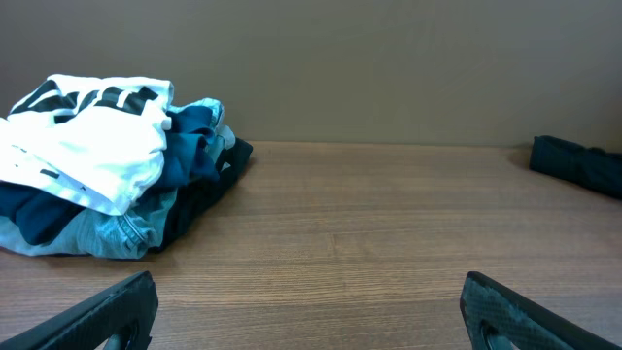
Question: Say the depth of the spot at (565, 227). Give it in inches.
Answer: 17.4

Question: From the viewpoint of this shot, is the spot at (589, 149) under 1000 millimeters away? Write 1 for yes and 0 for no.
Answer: 1

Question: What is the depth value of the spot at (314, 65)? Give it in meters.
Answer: 0.560

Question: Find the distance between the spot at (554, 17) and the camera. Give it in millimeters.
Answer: 559

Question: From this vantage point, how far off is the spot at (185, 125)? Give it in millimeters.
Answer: 417

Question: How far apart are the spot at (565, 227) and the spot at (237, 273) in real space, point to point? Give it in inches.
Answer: 17.8

